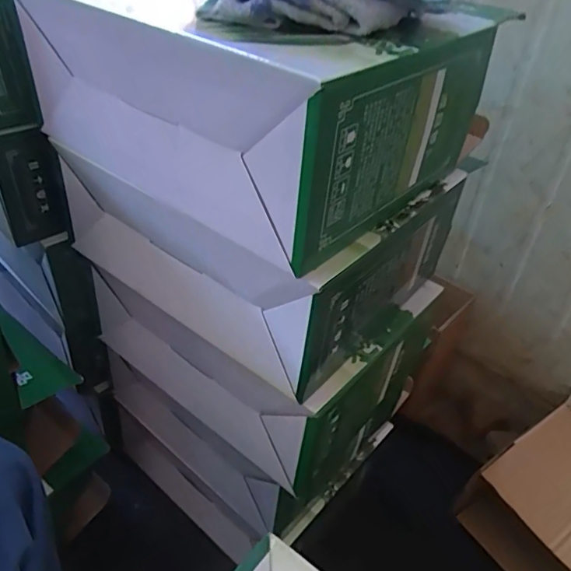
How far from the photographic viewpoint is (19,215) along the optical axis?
589 millimetres

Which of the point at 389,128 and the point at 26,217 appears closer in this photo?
the point at 389,128

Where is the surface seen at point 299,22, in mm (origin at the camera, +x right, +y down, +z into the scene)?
(10, -187, 363)

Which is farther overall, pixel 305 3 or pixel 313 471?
pixel 313 471

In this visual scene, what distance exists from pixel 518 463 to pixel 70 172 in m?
0.705

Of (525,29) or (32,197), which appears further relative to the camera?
(525,29)

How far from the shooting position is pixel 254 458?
24.94 inches

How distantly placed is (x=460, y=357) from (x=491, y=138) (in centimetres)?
43.0

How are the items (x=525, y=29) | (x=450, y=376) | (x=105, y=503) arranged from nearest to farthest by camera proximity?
(x=525, y=29), (x=105, y=503), (x=450, y=376)

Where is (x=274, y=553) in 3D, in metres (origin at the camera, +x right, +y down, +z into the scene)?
(-0.008, 0.211, 0.402)

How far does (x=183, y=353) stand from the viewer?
59.6 cm

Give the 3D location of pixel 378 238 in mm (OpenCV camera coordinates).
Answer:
(77, -39, 425)

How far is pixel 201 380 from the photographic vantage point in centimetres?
67.0

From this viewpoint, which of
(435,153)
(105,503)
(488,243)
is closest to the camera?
(435,153)

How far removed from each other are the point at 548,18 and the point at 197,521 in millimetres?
845

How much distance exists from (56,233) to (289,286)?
35.9 centimetres

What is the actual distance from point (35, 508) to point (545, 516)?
645 mm

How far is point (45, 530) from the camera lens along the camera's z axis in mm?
377

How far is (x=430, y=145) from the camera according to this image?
0.438m

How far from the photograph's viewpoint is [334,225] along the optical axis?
0.374 m

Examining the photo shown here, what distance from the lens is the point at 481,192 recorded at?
0.830 m

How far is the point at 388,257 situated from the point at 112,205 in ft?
0.920

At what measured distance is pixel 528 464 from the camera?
73.8 centimetres
